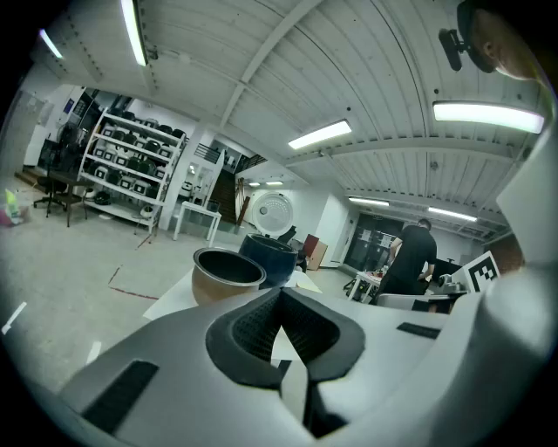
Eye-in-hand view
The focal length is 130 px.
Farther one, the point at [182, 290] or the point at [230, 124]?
The point at [230, 124].
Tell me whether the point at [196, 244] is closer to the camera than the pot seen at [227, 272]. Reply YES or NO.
NO.
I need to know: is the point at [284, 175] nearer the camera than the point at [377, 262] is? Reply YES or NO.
NO.
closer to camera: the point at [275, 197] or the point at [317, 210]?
The point at [275, 197].
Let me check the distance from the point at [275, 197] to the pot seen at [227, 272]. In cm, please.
Roughly 50 cm.
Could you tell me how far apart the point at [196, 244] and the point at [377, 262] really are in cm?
Roughly 365 cm.
